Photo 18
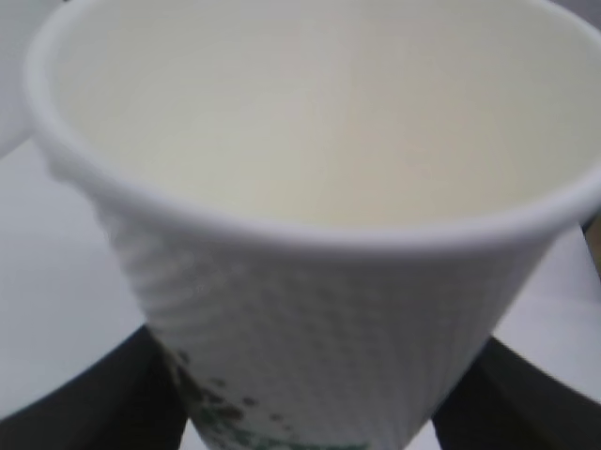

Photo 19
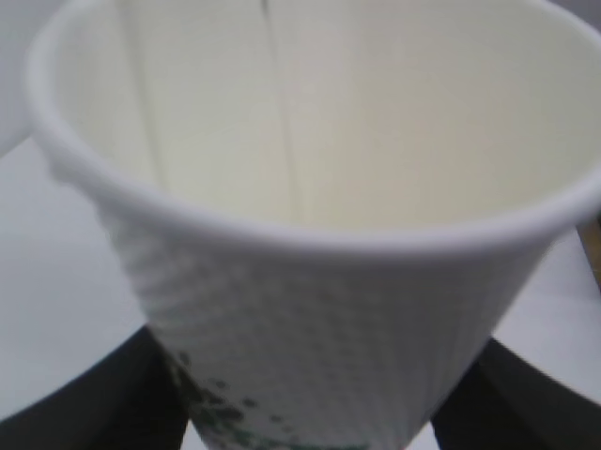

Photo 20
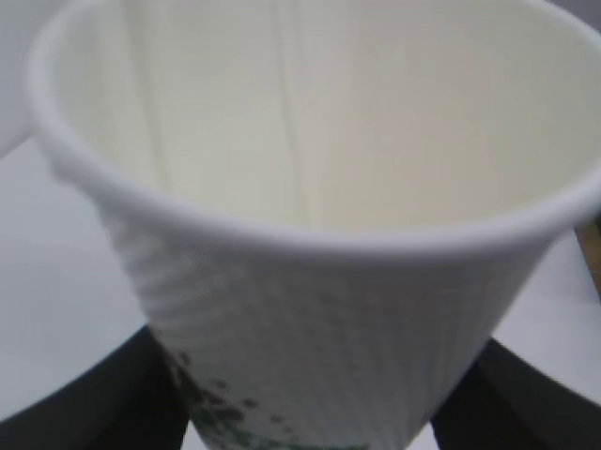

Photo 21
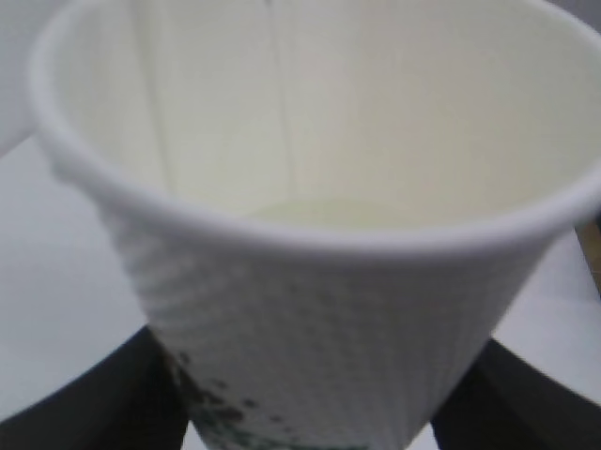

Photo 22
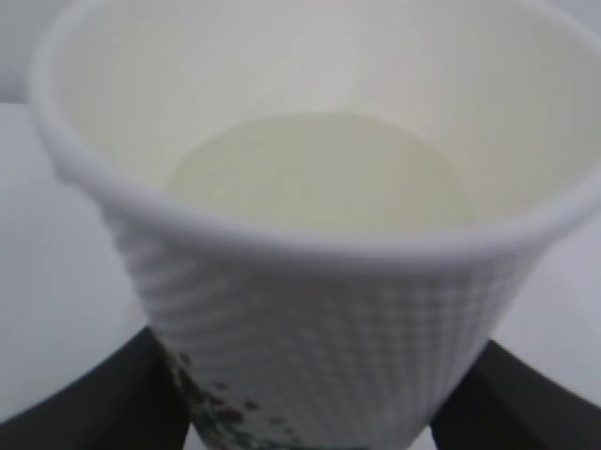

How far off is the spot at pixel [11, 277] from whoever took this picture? 17.3 cm
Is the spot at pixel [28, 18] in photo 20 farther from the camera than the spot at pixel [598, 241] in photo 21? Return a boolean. True
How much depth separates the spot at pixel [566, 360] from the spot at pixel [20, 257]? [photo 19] 8.1 cm
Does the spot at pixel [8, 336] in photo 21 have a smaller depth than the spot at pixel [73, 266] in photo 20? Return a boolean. True
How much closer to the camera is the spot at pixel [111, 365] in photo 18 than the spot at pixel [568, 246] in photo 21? 30.0 cm
